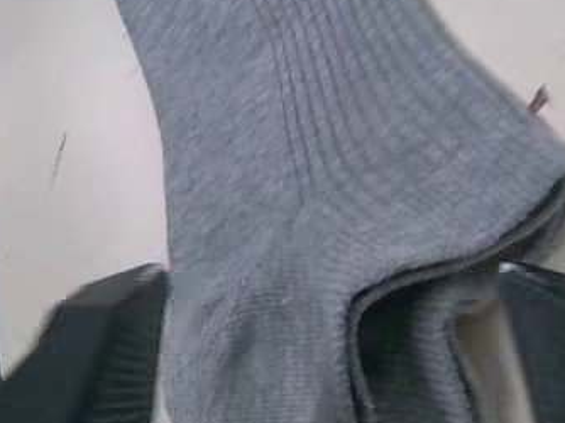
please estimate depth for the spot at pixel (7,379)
about 6.9 cm
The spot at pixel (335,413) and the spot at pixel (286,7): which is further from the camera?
the spot at pixel (286,7)
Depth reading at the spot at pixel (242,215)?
about 16.0 cm
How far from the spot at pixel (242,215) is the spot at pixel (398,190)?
about 4.4 cm
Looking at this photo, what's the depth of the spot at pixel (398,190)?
about 13.2 cm
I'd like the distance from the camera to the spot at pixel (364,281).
about 11.9 cm
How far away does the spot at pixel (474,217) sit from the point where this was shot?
about 11.7 cm
